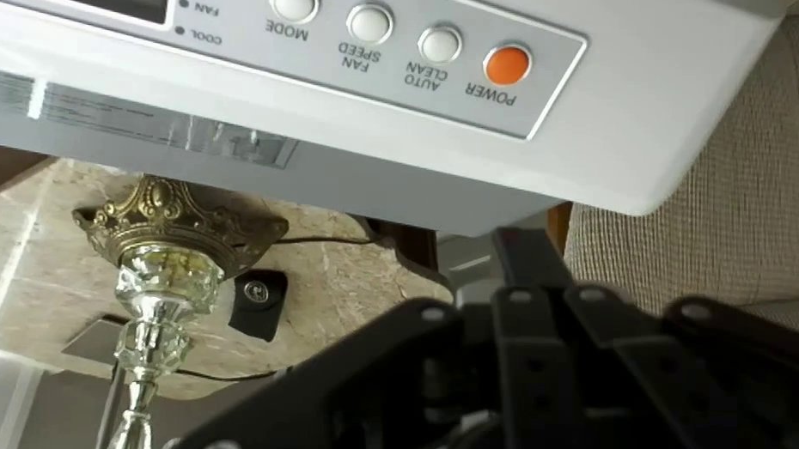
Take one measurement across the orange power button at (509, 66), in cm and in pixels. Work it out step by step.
Actual size ≈ 1.6 cm
Endpoints: (484, 66), (529, 66)
Size in pixels = 529 - 484 = 45 px
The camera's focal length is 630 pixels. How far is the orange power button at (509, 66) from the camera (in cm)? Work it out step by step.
Distance from the camera = focal length · actual size / size in pixels = 630 · 1.6 / 45 = 22.4 cm
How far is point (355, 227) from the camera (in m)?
0.768
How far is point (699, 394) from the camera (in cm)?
9.1
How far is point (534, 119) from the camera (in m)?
0.244
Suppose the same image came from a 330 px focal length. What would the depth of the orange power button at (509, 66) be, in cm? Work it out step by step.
Distance from the camera = focal length · actual size / size in pixels = 330 · 1.6 / 45 = 11.7 cm
